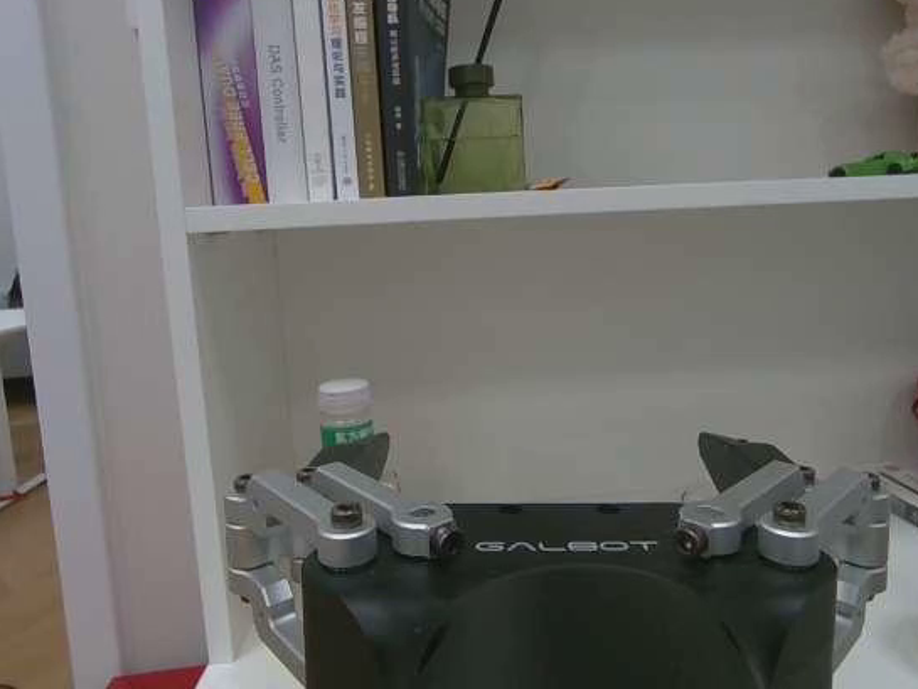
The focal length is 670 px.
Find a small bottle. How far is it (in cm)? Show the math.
Pixel: (346, 401)
Edges: (323, 414), (370, 410)
Size in pixels = √((370 − 323)² + (414 − 410)²) = 47 px
Real size ≈ 3.7 cm
Depth = focal length × real size ÷ size in pixels = 670 × 3.7 ÷ 47 = 52.7 cm
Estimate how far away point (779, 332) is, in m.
0.77
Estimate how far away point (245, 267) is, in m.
0.60
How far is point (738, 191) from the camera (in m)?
0.49
